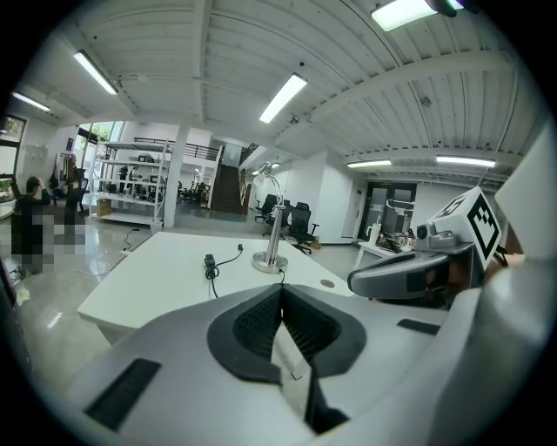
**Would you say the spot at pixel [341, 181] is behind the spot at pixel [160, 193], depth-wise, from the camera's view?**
yep

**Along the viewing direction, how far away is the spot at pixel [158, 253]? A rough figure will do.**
0.4 m

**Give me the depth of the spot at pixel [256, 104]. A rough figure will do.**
2.1 m

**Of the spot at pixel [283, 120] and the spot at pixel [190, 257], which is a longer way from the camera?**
the spot at pixel [283, 120]

